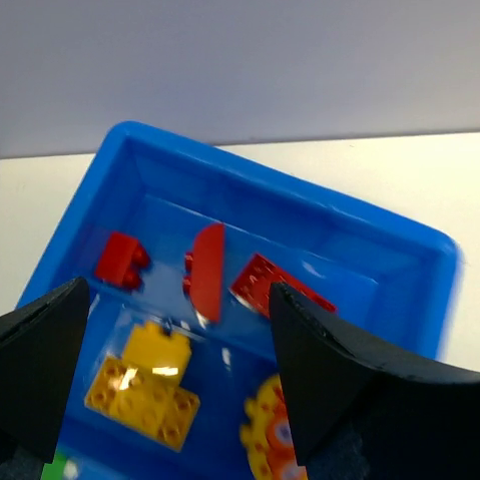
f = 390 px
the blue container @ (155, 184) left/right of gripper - Left.
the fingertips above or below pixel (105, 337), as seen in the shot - Above.
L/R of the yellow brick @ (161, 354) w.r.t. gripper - Left.
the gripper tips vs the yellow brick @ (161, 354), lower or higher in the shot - Higher.
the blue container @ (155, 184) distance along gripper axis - 11.9 cm.
